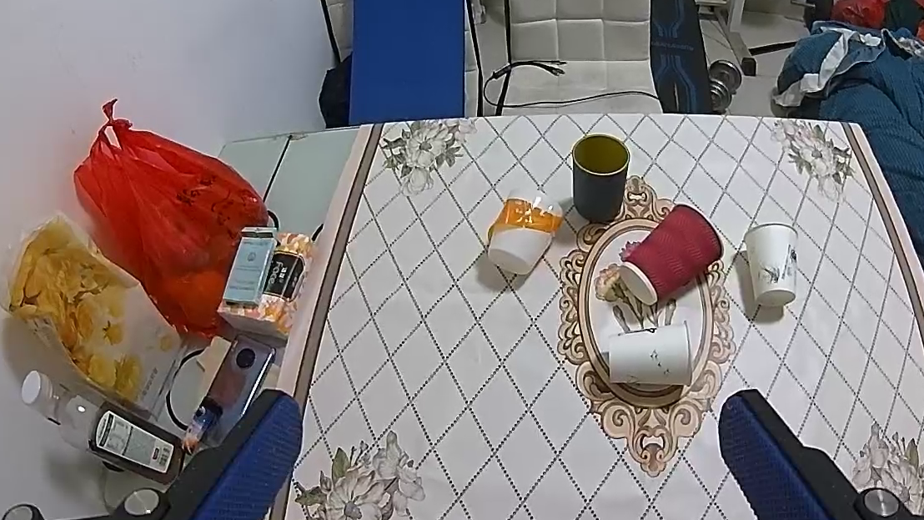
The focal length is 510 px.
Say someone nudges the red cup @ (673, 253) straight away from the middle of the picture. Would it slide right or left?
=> right
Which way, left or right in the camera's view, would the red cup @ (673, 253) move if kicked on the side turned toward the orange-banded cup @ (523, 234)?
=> right
